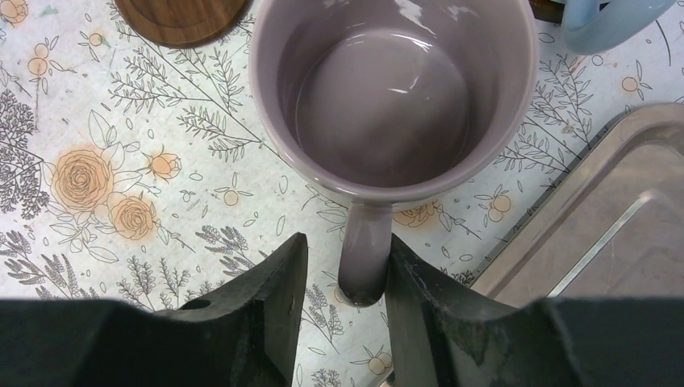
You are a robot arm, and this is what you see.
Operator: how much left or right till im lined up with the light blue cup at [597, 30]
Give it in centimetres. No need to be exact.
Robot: right by 11 cm
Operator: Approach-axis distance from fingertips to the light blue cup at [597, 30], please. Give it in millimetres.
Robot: 64 mm
